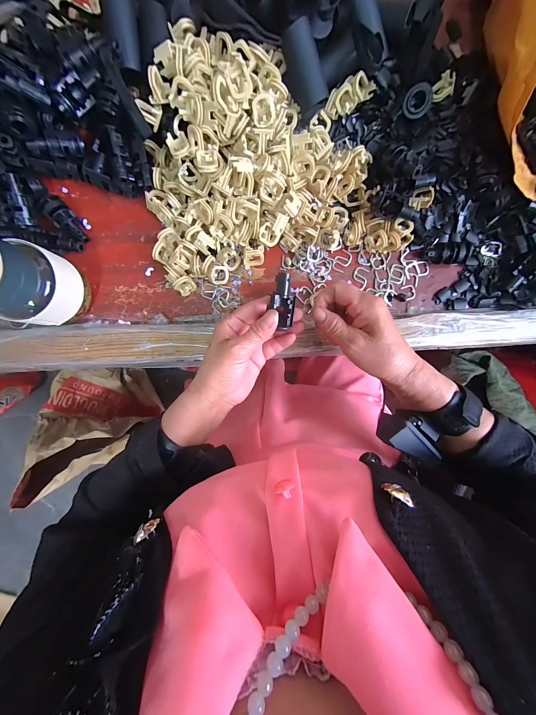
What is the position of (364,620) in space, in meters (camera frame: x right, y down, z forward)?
(0.043, 0.116, 0.113)

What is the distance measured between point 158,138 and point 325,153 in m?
0.183

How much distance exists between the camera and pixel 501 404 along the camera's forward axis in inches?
21.44

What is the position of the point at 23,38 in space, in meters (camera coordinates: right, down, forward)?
(-0.249, -0.325, 0.259)

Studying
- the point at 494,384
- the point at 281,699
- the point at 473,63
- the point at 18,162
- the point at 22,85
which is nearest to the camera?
the point at 281,699

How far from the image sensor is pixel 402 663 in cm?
10.4

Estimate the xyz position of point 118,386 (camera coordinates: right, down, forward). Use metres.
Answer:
(-0.452, 0.088, 0.769)

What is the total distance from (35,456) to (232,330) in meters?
0.539

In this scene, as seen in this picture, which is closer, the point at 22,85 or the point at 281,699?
the point at 281,699

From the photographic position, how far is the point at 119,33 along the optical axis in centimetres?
23.9

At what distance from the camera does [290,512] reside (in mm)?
157

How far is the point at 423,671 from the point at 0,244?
38.0cm

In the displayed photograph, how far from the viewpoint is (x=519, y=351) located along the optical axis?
896 mm

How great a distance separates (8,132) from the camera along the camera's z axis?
0.249 metres

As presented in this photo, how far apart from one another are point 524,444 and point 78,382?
923 millimetres

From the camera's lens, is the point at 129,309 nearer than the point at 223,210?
No

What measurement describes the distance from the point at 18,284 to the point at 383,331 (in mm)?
321

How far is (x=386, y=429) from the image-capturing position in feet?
0.845

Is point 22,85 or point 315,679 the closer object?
point 315,679

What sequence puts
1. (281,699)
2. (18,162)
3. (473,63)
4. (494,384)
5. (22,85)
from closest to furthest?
(281,699), (22,85), (18,162), (473,63), (494,384)

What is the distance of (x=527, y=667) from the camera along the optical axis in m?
0.107

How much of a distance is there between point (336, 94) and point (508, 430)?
39.6cm

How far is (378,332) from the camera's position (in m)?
0.221
